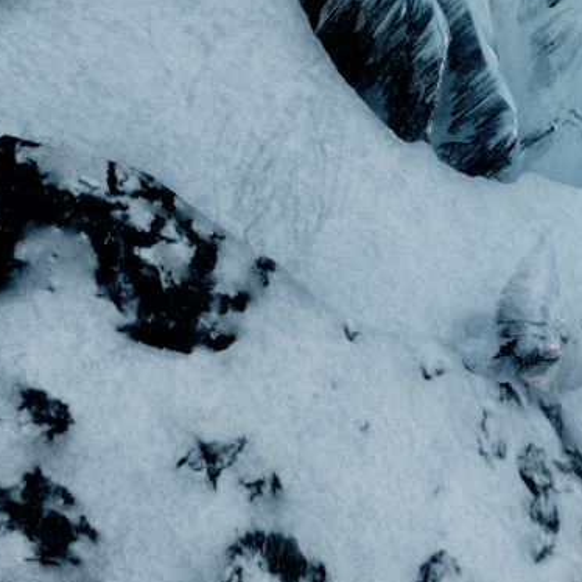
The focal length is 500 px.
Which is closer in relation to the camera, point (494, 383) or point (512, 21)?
point (494, 383)

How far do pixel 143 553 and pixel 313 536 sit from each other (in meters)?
1.63

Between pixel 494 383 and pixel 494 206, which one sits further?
pixel 494 206

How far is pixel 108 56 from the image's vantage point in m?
5.70

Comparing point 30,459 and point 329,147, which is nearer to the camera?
point 30,459

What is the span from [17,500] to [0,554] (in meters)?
0.37

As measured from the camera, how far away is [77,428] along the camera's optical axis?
4378 millimetres

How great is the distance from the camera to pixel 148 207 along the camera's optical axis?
17.9ft

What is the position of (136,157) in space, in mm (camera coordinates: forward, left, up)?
(5651, 1601, 1393)

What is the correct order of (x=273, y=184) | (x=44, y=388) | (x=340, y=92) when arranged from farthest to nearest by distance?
(x=340, y=92) > (x=273, y=184) > (x=44, y=388)

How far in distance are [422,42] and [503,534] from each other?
6.21 metres

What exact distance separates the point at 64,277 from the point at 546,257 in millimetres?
6992

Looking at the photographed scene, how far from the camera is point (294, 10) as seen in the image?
666 cm

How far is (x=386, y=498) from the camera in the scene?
213 inches

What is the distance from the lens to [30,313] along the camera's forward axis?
4722mm

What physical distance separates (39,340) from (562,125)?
326 inches

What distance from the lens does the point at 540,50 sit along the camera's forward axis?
25.4 ft

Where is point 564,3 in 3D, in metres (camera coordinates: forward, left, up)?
(7.62, -4.32, 4.49)

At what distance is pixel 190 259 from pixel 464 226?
421 centimetres

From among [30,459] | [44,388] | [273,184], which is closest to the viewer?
[30,459]

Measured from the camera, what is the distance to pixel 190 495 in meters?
4.47

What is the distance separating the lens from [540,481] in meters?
6.38

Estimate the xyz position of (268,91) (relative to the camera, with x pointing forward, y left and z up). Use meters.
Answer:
(6.43, 0.23, 2.46)
